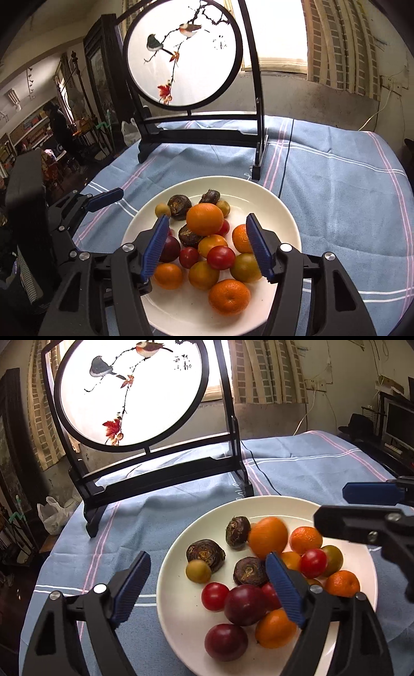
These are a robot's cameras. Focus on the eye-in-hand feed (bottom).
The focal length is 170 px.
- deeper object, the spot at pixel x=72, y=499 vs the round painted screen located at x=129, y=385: The spot at pixel x=72, y=499
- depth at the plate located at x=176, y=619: 14.8 centimetres
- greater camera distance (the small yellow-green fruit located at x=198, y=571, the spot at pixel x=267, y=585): The small yellow-green fruit located at x=198, y=571
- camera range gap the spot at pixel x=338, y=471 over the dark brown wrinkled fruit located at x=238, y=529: 12.2 centimetres
